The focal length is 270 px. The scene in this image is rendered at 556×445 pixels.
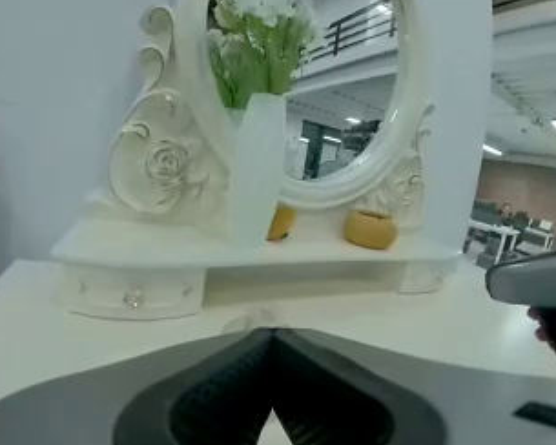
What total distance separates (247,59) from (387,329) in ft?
1.436

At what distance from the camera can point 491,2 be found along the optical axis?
65.8cm

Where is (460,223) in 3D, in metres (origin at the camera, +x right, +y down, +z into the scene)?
(0.579, 0.012, 0.788)

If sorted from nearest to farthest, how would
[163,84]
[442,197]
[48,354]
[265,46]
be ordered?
1. [48,354]
2. [265,46]
3. [163,84]
4. [442,197]

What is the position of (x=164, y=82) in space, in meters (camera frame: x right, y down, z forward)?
(-0.163, -0.198, 0.345)

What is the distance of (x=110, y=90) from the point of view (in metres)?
0.372

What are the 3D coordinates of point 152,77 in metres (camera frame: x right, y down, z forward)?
(-0.180, -0.205, 0.337)

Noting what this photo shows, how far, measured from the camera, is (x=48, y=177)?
1.247ft

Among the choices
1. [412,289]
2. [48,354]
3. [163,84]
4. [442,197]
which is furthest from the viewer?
[442,197]

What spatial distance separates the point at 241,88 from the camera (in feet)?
1.557

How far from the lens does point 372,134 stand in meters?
0.571

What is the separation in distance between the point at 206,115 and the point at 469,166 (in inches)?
31.10

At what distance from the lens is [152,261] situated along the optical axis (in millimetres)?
291

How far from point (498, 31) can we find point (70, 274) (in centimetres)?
368.6

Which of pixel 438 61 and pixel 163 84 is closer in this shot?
pixel 163 84

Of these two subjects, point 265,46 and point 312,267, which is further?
point 312,267

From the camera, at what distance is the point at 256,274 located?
47.8 centimetres

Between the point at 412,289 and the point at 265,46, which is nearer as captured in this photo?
the point at 265,46

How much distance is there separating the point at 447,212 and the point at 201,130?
0.709 metres

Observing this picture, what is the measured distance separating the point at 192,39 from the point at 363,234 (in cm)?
41.7

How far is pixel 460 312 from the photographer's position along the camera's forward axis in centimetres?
47.3

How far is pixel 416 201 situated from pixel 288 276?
35.1 centimetres

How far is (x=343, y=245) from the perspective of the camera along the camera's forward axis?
0.478 metres
